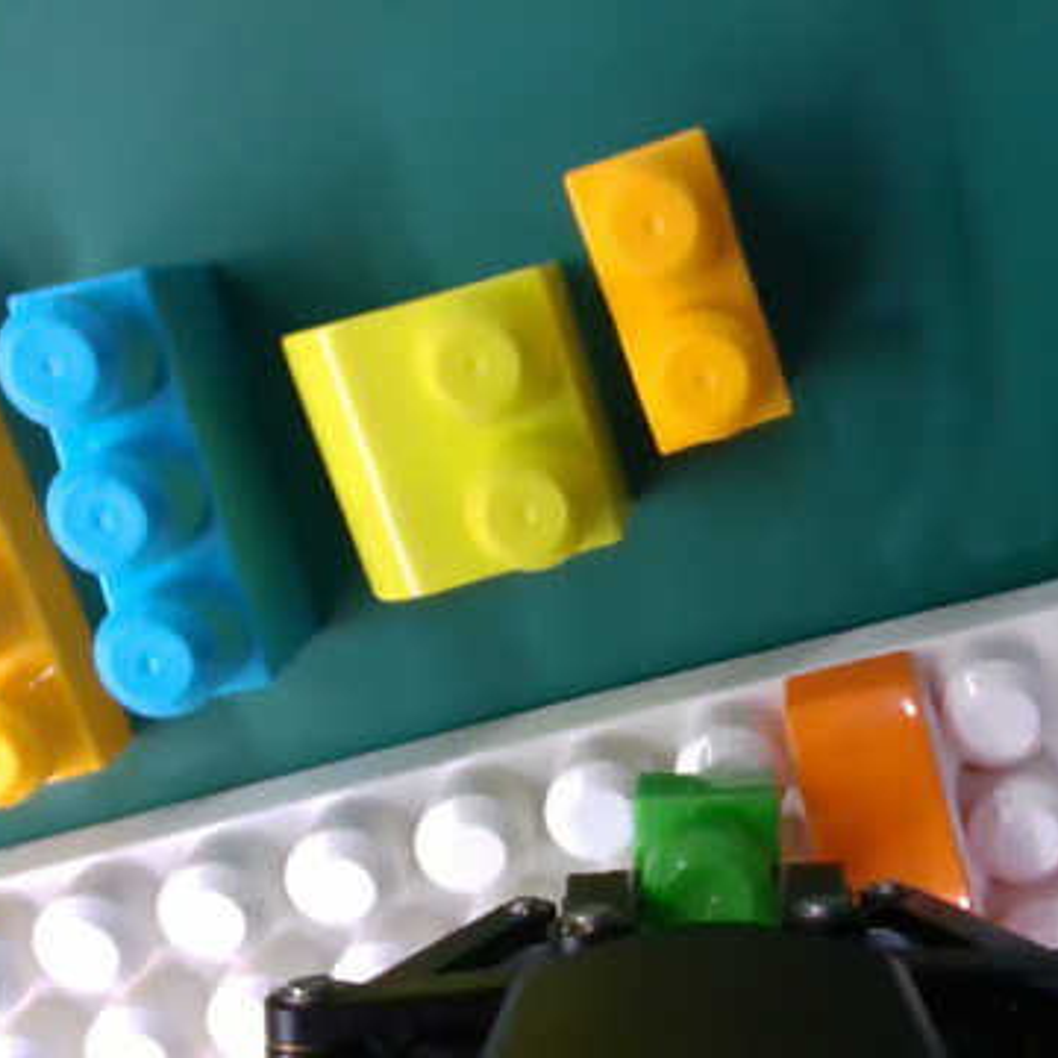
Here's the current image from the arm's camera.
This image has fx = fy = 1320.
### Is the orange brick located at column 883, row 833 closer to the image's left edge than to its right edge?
No.

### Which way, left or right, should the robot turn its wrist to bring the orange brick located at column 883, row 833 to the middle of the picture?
Right.

